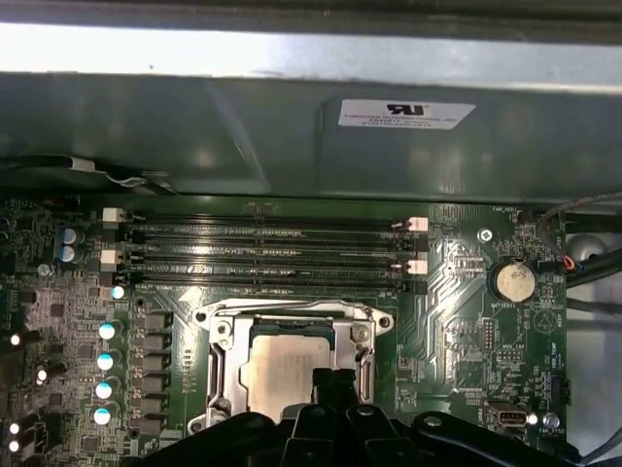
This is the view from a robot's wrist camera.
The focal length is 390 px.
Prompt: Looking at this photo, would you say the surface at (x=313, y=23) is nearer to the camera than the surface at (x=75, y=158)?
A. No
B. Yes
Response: B

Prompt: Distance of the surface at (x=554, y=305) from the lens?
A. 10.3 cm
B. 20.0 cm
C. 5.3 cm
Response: B

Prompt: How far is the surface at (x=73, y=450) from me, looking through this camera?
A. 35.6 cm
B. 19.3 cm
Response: B

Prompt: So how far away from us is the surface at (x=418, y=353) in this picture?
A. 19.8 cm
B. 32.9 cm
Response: A

